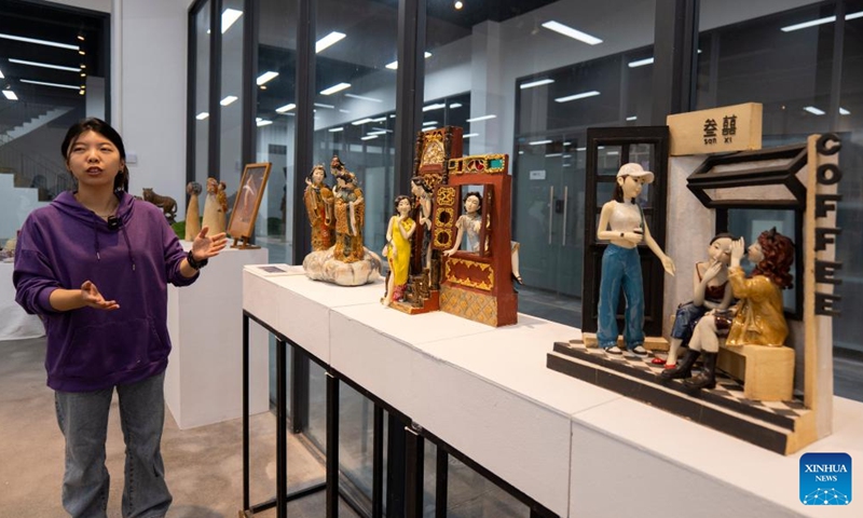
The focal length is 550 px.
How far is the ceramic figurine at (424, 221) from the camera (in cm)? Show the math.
Edges: (417, 175), (428, 267)
Physical size ≈ 26.4 cm
Size in pixels = √((428 - 417)² + (267 - 175)²) = 93 px
Depth = focal length · physical size / size in pixels = 550 · 26.4 / 93 = 156.1 cm
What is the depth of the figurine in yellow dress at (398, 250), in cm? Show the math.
Edges: (405, 195), (389, 305)
Physical size ≈ 32.1 cm
Size in pixels = √((405 - 389)² + (305 - 195)²) = 111 px
Depth = focal length · physical size / size in pixels = 550 · 32.1 / 111 = 159.1 cm
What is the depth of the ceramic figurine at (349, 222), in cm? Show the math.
Edges: (348, 172), (349, 263)
Physical size ≈ 32.4 cm
Size in pixels = √((349 - 348)² + (263 - 172)²) = 91 px
Depth = focal length · physical size / size in pixels = 550 · 32.4 / 91 = 195.8 cm
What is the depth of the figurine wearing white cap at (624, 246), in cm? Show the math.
Edges: (635, 162), (635, 354)
Physical size ≈ 34.2 cm
Size in pixels = 354 - 162 = 192 px
Depth = focal length · physical size / size in pixels = 550 · 34.2 / 192 = 98.0 cm
